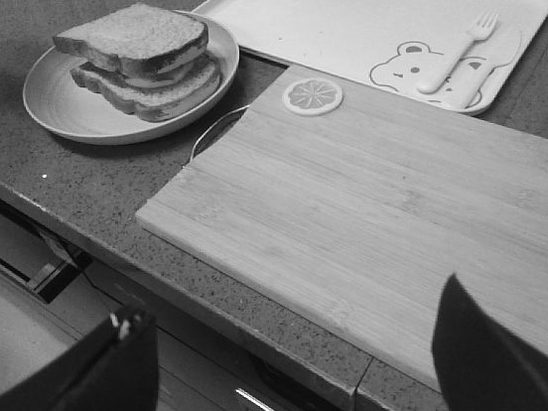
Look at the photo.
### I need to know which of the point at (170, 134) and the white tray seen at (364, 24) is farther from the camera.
the white tray seen at (364, 24)

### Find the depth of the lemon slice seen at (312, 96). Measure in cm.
47.1 cm

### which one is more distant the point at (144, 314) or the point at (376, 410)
the point at (376, 410)

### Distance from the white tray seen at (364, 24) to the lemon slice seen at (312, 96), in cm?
17.0 cm

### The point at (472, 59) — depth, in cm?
51.2 cm

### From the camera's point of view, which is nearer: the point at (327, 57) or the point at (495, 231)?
the point at (495, 231)

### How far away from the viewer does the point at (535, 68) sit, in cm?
49.9 cm

